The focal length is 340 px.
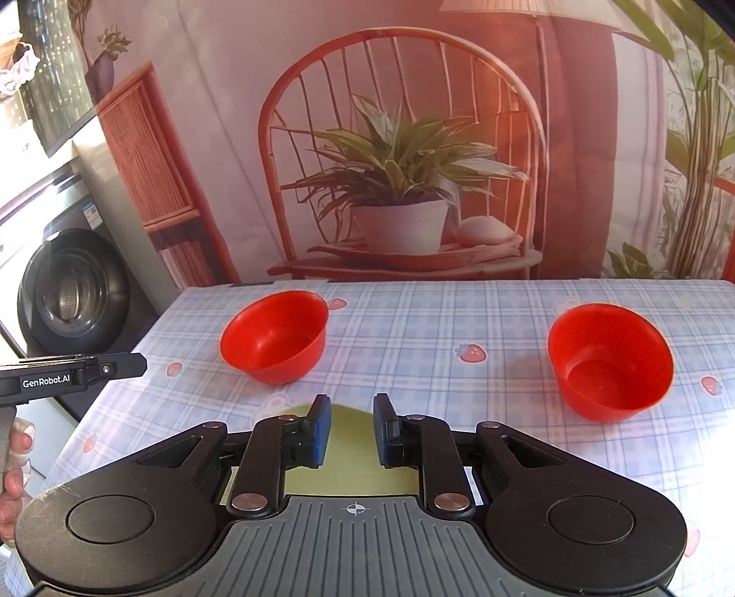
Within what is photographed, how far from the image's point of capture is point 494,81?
32.3 centimetres

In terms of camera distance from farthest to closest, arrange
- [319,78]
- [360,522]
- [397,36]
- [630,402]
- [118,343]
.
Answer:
[118,343]
[319,78]
[397,36]
[630,402]
[360,522]

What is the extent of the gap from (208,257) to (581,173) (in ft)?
2.16

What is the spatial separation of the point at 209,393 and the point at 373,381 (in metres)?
0.18

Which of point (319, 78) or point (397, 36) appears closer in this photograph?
point (397, 36)

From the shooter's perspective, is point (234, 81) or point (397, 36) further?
point (234, 81)

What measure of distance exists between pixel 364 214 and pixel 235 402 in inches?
12.80

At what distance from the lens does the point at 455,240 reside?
494 millimetres

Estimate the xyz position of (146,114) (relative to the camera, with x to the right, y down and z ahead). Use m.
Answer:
(-0.352, -0.352, 0.432)

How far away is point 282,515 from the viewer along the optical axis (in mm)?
53

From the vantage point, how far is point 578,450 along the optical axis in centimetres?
21.4

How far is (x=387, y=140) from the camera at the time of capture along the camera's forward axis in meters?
0.42

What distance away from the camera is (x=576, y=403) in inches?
8.46

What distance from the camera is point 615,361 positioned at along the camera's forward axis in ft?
0.82

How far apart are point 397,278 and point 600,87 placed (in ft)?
1.44

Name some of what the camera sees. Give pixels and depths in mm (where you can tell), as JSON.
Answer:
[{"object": "washing machine", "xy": [69, 298], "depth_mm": 1043}, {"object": "green plate", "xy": [344, 464]}]

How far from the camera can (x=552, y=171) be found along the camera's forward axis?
1.260 ft

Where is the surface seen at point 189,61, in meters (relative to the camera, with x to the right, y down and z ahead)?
(-0.246, -0.392, 0.367)
